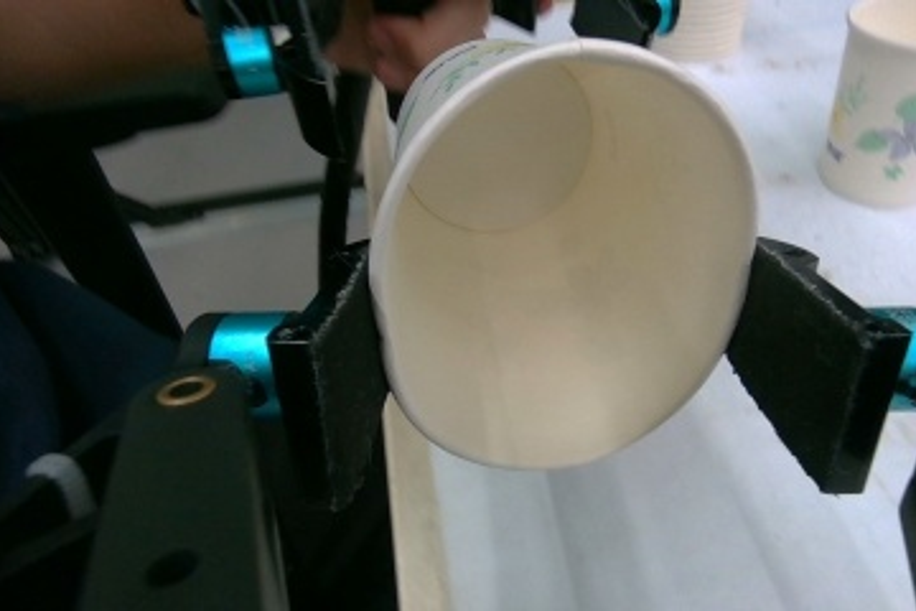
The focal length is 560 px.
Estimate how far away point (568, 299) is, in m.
0.132
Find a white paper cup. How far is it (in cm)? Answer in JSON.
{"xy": [561, 250], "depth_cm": 14.5}
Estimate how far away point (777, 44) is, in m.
0.420
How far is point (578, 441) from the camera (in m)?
0.104
